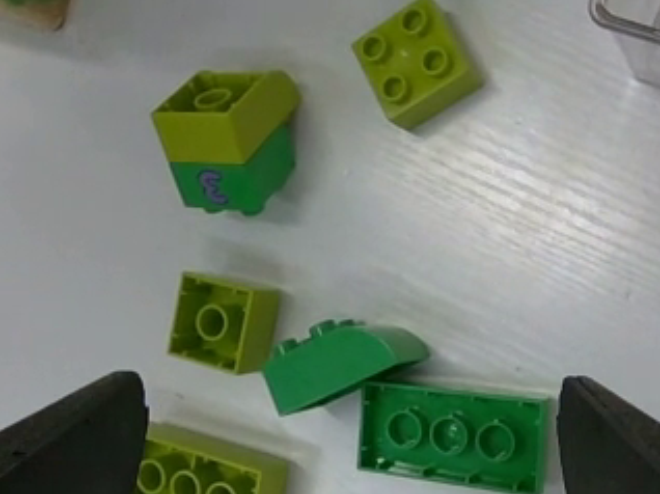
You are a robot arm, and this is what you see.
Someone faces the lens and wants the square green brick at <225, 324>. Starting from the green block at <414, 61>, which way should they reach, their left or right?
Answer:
right
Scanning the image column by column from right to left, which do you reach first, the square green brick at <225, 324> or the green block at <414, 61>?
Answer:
the green block
